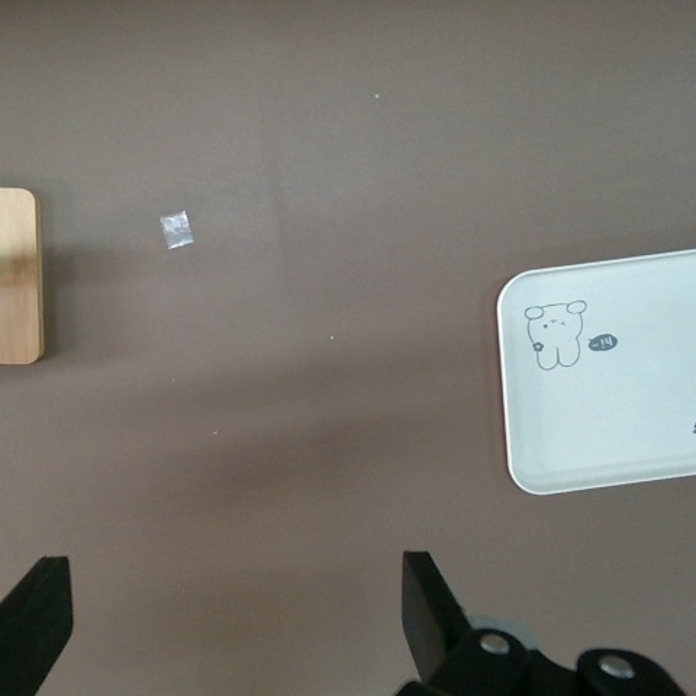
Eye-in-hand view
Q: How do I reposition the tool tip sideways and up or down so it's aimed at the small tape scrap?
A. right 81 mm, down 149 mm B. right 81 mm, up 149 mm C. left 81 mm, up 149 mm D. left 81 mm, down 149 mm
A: C
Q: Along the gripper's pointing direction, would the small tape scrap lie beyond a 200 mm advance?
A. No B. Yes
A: B
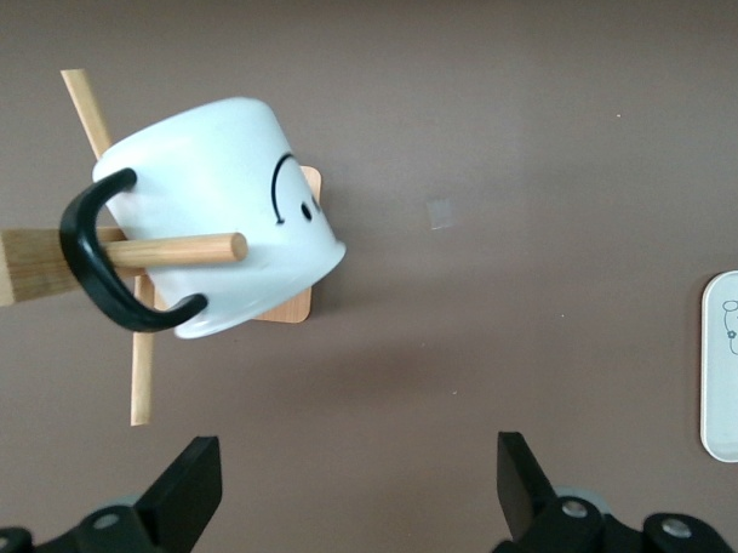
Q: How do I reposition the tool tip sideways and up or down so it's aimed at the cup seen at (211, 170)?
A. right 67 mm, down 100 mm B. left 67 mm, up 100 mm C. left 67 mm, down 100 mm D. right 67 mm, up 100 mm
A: B
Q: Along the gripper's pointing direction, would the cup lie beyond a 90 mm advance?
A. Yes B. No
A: B
